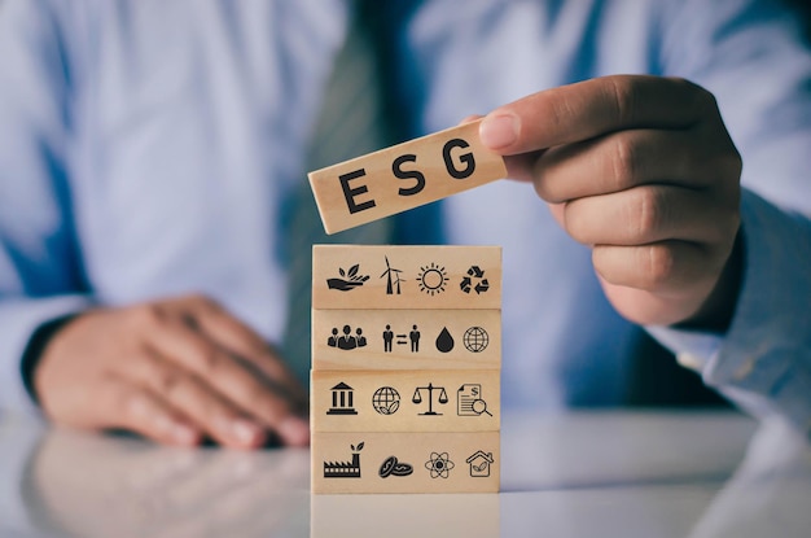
Tell me the distance from the camera to the spot at (581, 189). Tell me briefly.
49.4cm, roughly.
Okay, the spot at (765, 227) versus the spot at (329, 354): which one's closer to the camera? Tell me briefly.
the spot at (329, 354)
Tell me how far it is between the spot at (765, 227) and the wooden block near (404, 176). Tell me briefly.
Roughly 21.9cm.
How far back from the lens is the wooden block near (404, 176)? Tell me briefly.
47.2cm from the camera.
Quick check: how far is the spot at (581, 189) from the spot at (329, 354)? Answer in a sentence.
I'd say 12.3cm.
